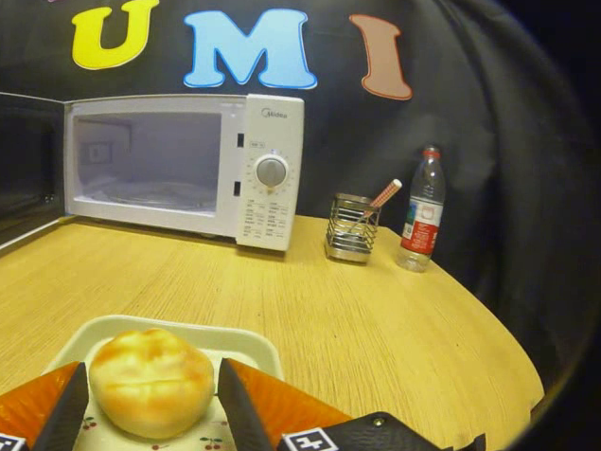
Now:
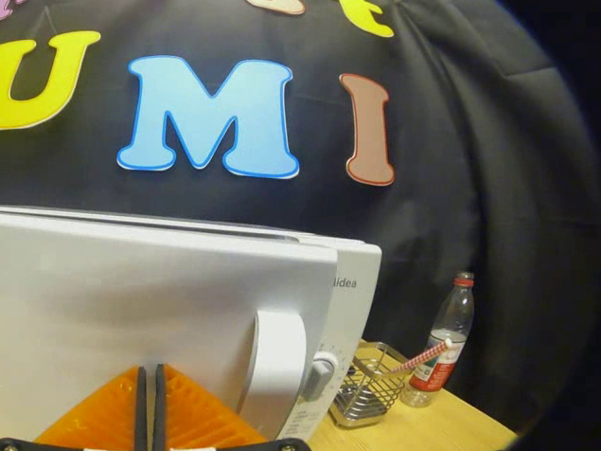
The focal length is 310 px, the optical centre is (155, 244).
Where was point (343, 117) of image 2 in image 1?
[355, 46]
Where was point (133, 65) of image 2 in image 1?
[187, 19]
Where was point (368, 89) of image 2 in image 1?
[378, 26]
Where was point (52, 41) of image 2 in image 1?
[123, 6]
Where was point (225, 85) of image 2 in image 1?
[256, 28]
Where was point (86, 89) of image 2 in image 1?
[155, 38]
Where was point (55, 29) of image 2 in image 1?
out of view
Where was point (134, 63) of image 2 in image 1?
[188, 17]
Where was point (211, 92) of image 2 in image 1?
[246, 33]
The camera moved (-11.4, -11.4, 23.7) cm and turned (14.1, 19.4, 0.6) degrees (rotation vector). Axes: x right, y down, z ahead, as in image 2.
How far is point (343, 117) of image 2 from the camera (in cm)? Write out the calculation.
Match in image 1: (355, 46)
Lens distortion: too large to triangulate
Depth ≈ 51.1 cm
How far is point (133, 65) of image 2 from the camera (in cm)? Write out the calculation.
Match in image 1: (187, 19)
Lens distortion: too large to triangulate
Depth ≈ 53.5 cm
